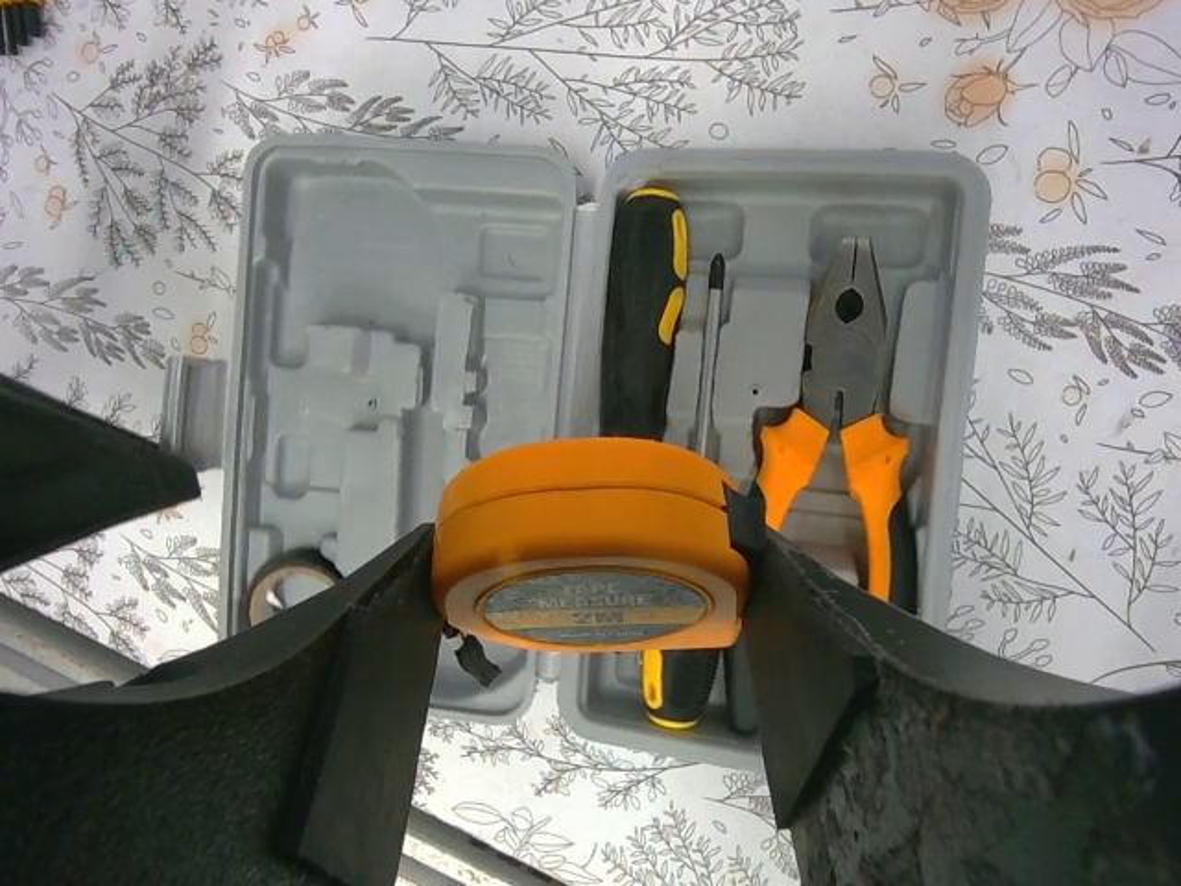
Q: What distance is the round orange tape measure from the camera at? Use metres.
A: Approx. 0.128 m.
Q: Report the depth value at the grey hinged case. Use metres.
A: Approx. 0.276 m.
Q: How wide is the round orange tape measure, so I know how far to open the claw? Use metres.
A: Approx. 0.050 m.
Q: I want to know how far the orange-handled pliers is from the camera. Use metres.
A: Approx. 0.226 m.
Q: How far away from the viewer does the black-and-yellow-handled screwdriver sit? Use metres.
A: Approx. 0.233 m.
